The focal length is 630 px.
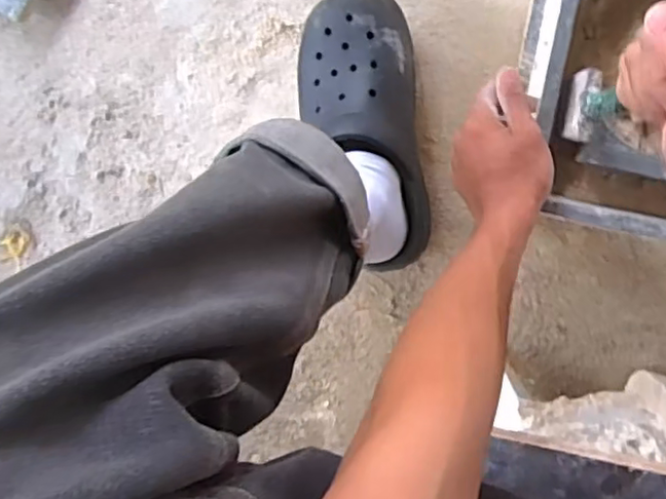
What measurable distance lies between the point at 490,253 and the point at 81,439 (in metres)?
0.250

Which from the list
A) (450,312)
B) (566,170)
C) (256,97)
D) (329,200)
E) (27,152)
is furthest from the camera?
(27,152)

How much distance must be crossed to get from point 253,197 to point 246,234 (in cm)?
2.2

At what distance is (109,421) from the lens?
0.248 meters

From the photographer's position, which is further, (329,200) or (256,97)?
(256,97)

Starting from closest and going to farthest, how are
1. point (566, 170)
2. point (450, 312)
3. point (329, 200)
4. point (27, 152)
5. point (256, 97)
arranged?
point (450, 312), point (329, 200), point (566, 170), point (256, 97), point (27, 152)

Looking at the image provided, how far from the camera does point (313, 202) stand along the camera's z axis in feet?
1.383

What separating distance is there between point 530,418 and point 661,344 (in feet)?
0.543

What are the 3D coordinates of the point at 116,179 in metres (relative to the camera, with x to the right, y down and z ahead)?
(-0.236, -0.086, 0.735)

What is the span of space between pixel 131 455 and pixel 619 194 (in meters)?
0.429

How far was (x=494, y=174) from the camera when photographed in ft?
1.508

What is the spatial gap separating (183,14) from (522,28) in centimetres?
36.4

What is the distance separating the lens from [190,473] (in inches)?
9.94

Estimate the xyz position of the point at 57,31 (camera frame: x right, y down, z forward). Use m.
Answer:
(-0.314, -0.256, 0.736)

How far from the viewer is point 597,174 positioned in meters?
0.510

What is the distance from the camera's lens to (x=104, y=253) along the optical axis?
0.965 ft

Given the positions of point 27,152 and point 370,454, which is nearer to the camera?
point 370,454

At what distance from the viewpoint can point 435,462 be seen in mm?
276

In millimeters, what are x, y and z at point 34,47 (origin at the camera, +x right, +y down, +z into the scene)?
(-338, -237, 740)

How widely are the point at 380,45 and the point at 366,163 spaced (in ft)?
0.377

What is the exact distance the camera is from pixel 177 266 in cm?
32.8

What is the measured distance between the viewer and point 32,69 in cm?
74.7
